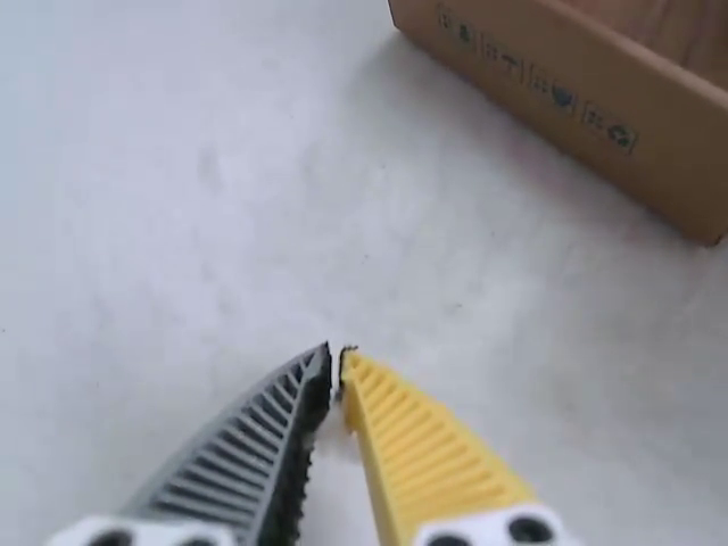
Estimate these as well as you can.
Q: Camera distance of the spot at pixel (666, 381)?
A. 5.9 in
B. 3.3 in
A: A. 5.9 in
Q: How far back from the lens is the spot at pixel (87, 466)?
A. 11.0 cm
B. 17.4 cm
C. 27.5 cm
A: B. 17.4 cm
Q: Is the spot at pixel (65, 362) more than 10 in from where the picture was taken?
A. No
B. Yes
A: A. No
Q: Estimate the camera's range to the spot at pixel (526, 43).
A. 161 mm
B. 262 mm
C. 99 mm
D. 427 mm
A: A. 161 mm
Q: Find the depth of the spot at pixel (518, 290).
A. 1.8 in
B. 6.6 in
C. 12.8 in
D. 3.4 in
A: B. 6.6 in
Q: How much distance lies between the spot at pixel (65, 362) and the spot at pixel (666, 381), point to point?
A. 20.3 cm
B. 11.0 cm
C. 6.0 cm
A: A. 20.3 cm
